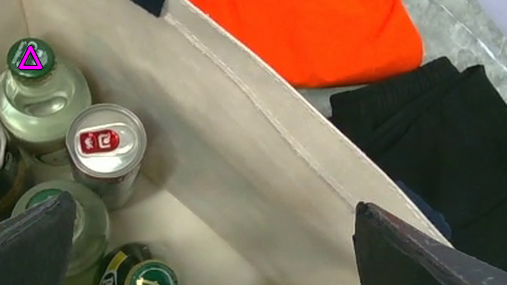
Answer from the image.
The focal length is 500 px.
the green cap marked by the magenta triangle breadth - 3 cm
